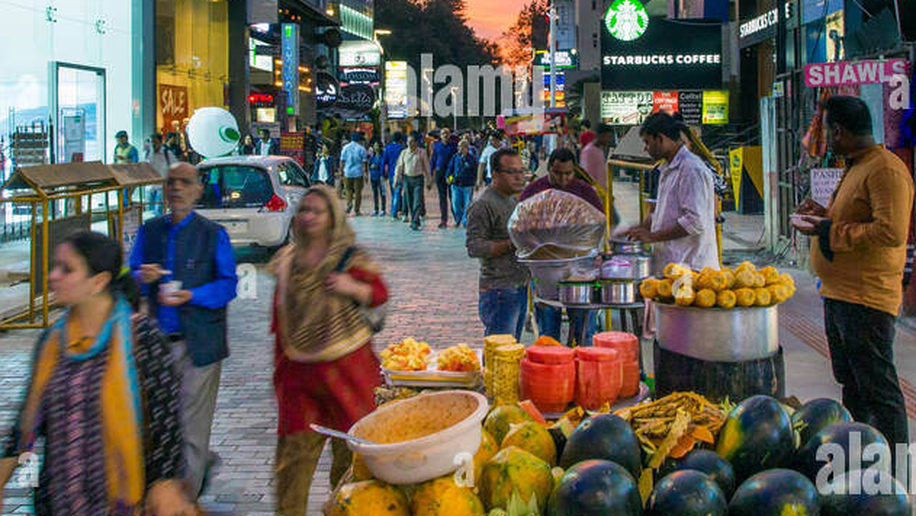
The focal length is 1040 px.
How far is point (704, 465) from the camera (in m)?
3.240
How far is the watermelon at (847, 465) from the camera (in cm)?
315.0
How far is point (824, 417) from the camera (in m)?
3.627
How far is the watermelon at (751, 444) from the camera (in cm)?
340.6
